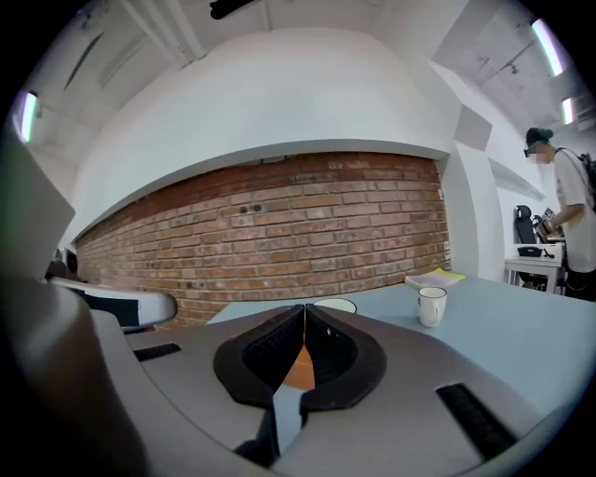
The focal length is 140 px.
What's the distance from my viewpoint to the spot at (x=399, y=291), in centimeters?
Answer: 52.9
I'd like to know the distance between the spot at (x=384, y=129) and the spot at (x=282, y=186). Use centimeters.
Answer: 54.1
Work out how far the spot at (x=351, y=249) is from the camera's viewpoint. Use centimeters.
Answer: 61.9
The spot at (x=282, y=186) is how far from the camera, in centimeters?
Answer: 62.8
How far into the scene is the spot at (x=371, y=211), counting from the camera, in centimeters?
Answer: 62.0
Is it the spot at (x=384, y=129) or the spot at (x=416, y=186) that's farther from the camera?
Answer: spot at (x=416, y=186)
